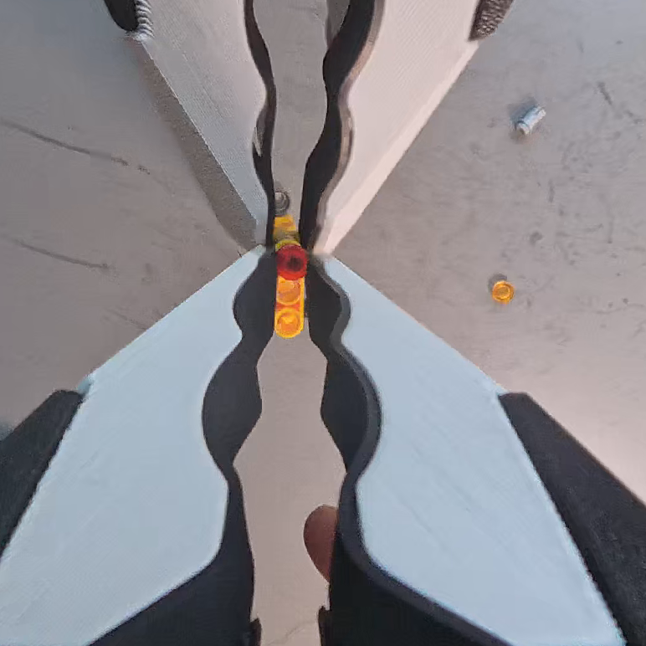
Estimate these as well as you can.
1. Based on this photo, what's the distance between the spot at pixel <306, 183> and the spot at pixel <540, 194> in metres? Leave out the unit.
0.134
2. What's the range from the camera to the spot at pixel <576, 474> in metres? Leave out the unit.
0.083
3. How much farther than the spot at pixel <306, 183> is the spot at pixel <438, 160> from the camera in metres? Leave out the unit.
0.092
